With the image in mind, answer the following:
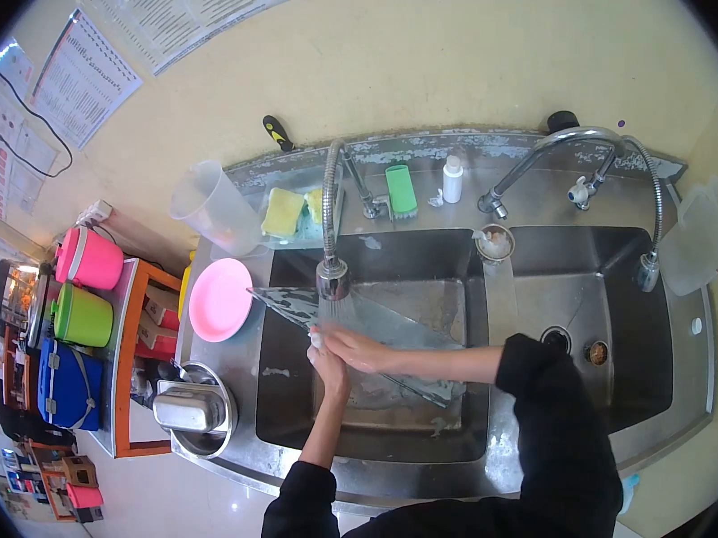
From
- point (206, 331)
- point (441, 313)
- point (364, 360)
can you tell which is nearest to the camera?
point (364, 360)

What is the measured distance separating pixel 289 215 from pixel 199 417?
0.475 m

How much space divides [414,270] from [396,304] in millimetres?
117

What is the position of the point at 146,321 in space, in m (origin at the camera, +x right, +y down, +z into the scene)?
(-1.116, 0.273, 1.116)

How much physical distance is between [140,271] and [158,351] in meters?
0.506

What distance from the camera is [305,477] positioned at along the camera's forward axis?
1.050ft

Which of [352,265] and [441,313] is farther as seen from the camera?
[352,265]

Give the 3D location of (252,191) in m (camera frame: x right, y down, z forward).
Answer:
(-0.287, -0.210, 0.685)

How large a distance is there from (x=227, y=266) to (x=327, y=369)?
372 mm

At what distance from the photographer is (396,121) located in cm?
50.8

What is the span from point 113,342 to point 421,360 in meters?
1.111

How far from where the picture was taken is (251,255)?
645 millimetres

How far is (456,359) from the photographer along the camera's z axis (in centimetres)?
33.1

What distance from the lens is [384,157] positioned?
576mm

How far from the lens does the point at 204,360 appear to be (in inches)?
22.02

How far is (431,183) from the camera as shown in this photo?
0.600 meters

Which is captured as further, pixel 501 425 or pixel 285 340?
pixel 285 340

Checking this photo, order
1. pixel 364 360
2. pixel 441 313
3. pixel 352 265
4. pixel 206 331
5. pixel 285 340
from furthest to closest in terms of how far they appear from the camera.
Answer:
pixel 352 265 > pixel 441 313 > pixel 285 340 > pixel 206 331 > pixel 364 360

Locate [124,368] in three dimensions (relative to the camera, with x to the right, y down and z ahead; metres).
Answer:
(-0.883, 0.369, 0.704)

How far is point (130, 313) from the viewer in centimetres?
79.3

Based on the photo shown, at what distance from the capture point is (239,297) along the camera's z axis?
57.3 centimetres

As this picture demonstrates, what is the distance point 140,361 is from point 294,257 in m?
1.765

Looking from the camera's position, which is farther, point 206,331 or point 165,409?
point 206,331
